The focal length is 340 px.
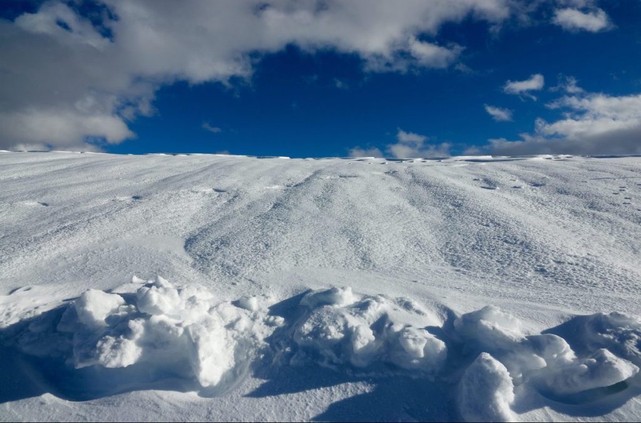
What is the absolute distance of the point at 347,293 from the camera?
6.61 feet

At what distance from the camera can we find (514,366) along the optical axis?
1.53m

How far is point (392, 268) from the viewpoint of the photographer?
2484mm

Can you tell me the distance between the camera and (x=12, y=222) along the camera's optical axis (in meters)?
3.15

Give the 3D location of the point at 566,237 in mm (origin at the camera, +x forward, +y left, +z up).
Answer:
(2861, -2092, -221)

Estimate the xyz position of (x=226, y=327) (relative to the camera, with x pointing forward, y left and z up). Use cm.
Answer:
(179, 50, -62)

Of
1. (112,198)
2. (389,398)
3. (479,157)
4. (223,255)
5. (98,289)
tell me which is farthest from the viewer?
(479,157)

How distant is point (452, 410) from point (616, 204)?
11.5ft

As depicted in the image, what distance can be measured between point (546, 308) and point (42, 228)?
157 inches

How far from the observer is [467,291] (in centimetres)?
221

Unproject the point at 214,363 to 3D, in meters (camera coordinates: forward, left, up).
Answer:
(1.58, 0.50, -0.72)

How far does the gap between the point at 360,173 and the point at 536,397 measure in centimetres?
451

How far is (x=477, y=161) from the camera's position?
832 cm

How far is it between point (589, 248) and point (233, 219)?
3.10 metres

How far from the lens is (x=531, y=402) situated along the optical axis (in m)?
1.43

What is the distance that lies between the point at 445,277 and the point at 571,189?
3.06 metres

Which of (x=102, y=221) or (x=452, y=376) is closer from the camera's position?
(x=452, y=376)

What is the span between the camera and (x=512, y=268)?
244 centimetres

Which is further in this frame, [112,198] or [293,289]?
[112,198]

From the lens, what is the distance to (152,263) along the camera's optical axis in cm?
249

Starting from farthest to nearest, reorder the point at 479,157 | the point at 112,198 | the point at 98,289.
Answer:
1. the point at 479,157
2. the point at 112,198
3. the point at 98,289

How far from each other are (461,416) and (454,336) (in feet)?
1.51

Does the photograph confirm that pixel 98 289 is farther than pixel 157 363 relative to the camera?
Yes
